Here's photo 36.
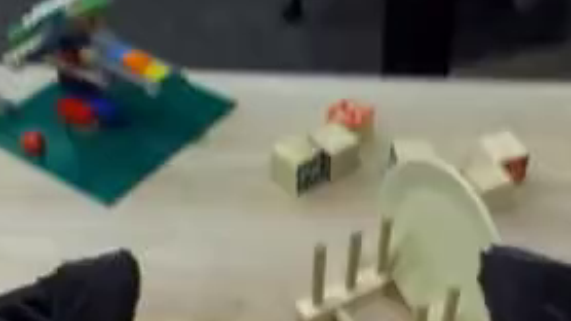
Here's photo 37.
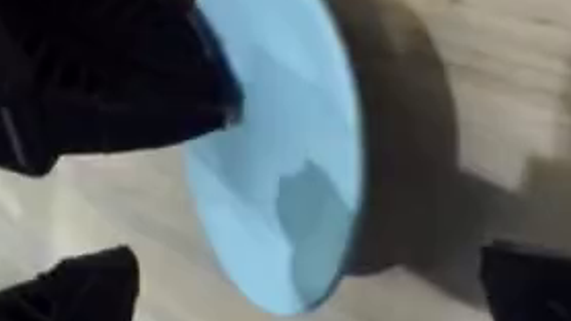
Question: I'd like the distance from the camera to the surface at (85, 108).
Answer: Roughly 22.9 centimetres.

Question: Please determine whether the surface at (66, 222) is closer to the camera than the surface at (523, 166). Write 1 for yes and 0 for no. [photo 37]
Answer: 0

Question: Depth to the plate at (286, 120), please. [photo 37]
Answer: 23.1 centimetres, roughly.

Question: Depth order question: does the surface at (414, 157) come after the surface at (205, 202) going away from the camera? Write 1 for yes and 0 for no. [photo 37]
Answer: 0

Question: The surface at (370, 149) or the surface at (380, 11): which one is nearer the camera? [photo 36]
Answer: The surface at (370, 149) is nearer the lens.

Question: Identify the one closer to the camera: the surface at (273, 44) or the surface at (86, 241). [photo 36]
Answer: The surface at (86, 241) is closest.

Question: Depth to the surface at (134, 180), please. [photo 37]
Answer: The depth is 33.9 centimetres.

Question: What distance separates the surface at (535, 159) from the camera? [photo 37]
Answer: I'd say 20.3 centimetres.

